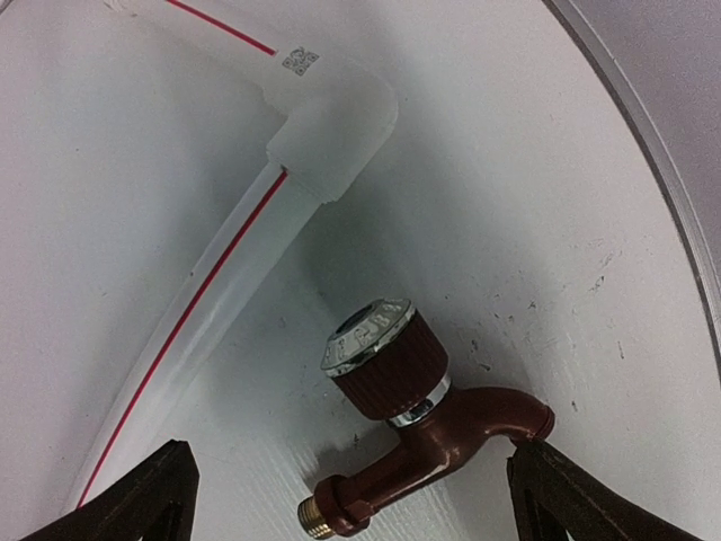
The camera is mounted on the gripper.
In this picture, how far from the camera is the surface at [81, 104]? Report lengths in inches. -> 7.0 in.
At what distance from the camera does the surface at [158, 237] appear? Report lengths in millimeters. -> 171 mm.
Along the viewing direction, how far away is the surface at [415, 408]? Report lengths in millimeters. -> 122 mm.
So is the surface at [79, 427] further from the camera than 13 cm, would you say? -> Yes.
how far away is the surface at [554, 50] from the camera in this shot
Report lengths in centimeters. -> 14.5 cm.
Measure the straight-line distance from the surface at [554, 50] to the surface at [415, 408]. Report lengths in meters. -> 0.168 m.
